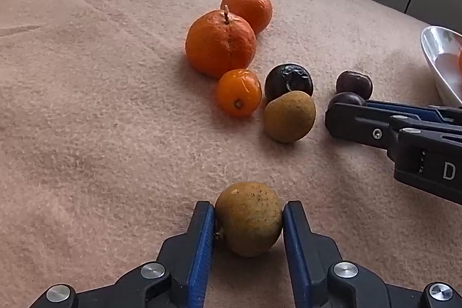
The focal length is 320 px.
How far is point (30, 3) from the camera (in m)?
0.186
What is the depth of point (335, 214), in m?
0.141
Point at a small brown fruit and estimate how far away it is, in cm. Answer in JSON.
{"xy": [248, 208], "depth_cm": 11.1}
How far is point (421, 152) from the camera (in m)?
0.091
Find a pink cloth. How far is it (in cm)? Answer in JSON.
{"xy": [50, 133], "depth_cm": 12.8}
